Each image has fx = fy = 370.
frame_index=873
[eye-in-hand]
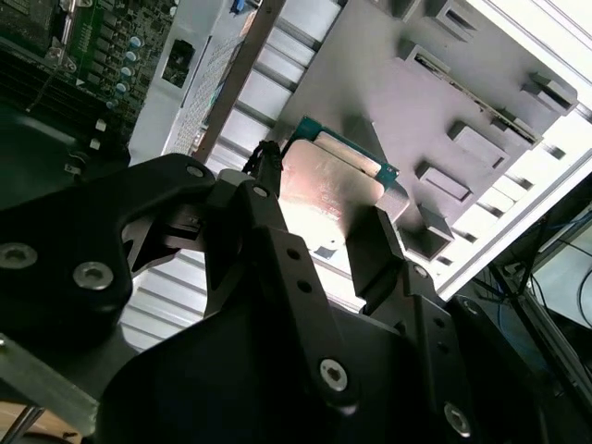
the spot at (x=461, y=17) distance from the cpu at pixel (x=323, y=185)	21.4 cm
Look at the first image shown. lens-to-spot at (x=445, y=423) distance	6.6 cm
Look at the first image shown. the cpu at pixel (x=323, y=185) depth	15.1 cm
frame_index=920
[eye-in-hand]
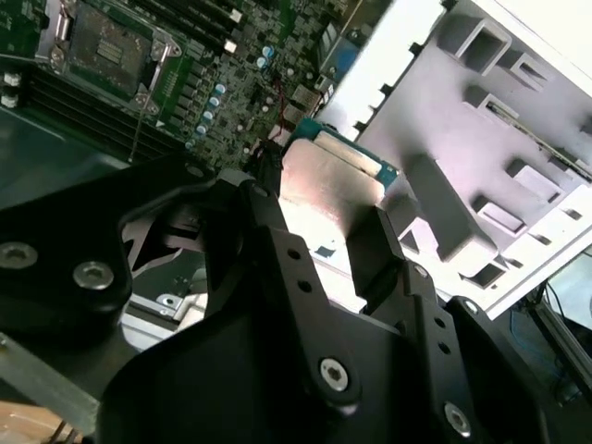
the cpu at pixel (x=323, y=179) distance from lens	14.8 cm
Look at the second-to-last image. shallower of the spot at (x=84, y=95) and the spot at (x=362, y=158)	The spot at (x=362, y=158)
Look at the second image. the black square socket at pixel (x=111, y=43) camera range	29.2 cm
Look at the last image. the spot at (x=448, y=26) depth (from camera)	28.9 cm
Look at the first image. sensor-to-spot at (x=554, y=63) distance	30.9 cm
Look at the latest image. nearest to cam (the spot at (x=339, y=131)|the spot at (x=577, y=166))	The spot at (x=339, y=131)
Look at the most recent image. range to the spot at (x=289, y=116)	30.5 cm
